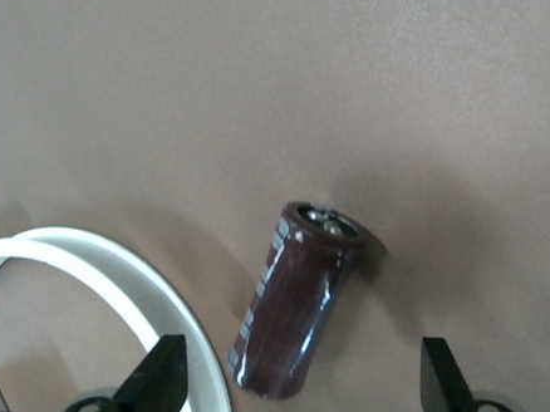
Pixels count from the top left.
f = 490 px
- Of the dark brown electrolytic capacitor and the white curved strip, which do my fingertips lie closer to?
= dark brown electrolytic capacitor
